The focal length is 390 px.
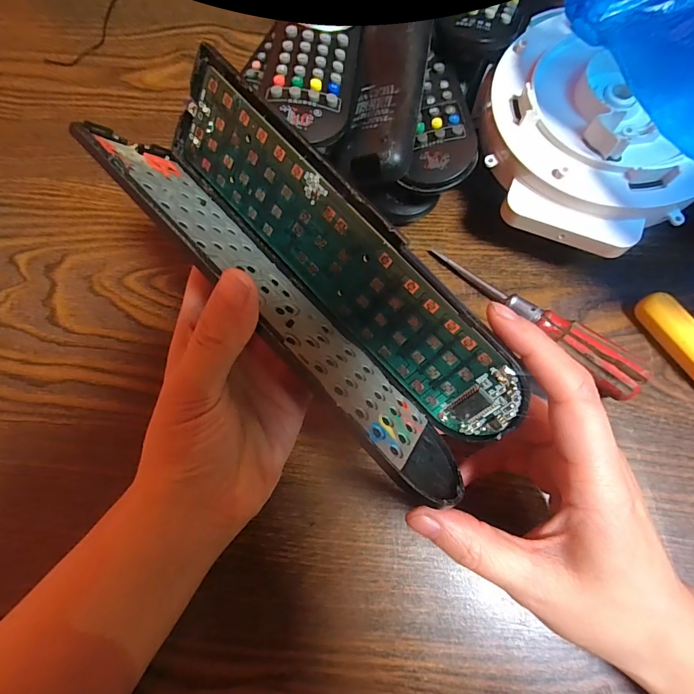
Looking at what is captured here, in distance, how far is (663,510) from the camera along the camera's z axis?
0.716 feet

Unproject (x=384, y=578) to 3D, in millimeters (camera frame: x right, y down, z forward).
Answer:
(21, 127, 217)

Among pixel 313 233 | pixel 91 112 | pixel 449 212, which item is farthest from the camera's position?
pixel 91 112

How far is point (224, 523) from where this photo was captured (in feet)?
0.530

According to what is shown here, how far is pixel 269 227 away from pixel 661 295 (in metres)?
0.229

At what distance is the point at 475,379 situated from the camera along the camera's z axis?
15.1 centimetres

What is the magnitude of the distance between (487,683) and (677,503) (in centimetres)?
14.2

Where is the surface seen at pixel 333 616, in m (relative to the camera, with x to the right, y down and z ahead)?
(-0.007, 0.145, 0.212)

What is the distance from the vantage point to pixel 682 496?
220 mm

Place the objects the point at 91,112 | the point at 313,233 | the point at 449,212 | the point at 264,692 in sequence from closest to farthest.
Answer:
the point at 313,233 → the point at 264,692 → the point at 449,212 → the point at 91,112

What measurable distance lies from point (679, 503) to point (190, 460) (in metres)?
0.257

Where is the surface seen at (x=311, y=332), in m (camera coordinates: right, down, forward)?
(-0.014, -0.006, 0.158)

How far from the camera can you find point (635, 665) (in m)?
0.141

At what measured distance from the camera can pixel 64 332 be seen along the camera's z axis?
0.261 metres

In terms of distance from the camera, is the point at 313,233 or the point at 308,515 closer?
the point at 313,233

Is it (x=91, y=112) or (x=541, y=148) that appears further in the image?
(x=91, y=112)

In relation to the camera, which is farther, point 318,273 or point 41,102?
point 41,102

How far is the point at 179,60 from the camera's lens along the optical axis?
319 mm

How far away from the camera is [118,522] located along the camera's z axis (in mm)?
159

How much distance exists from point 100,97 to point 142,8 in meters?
0.090

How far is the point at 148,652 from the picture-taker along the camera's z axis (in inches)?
6.97

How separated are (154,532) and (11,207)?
0.277 metres

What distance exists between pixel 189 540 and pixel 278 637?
0.096 metres
